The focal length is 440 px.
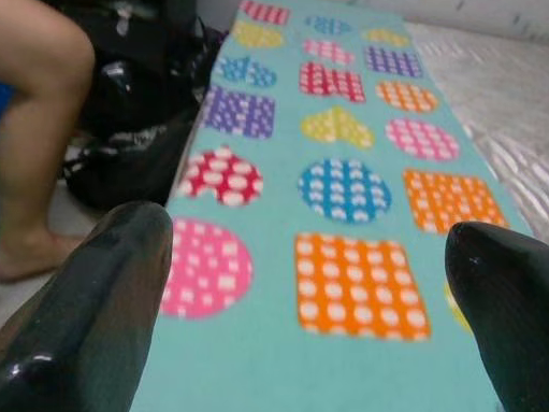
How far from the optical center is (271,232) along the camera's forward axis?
0.523 meters

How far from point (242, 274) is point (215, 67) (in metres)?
0.510

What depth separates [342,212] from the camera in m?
0.571

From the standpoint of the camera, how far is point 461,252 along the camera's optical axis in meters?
0.094

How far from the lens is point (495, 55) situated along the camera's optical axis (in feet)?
3.966

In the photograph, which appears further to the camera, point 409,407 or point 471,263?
point 409,407

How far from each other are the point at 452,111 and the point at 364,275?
0.531m

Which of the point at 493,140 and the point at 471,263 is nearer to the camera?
the point at 471,263

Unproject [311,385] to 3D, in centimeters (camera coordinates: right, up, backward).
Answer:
(3.2, -15.5, -37.8)

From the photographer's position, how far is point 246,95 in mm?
786

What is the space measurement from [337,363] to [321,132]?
41.9cm

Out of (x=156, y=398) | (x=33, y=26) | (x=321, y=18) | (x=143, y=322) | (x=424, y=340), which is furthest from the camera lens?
(x=321, y=18)

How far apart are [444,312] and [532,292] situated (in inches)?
16.88

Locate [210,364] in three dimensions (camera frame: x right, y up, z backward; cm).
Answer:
(-5.5, -13.7, -38.2)

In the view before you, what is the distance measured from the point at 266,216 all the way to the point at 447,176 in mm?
314

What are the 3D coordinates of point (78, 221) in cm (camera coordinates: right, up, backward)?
(-47.1, -3.6, -106.9)

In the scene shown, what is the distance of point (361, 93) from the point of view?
33.97 inches

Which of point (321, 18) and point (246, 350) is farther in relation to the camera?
point (321, 18)

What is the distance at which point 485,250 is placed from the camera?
0.085m

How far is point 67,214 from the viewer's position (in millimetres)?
1080

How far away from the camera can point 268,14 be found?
111.5 centimetres

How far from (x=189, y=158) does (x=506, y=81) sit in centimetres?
84.9

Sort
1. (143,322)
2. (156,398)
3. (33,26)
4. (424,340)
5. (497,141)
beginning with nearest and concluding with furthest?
(143,322)
(156,398)
(424,340)
(33,26)
(497,141)
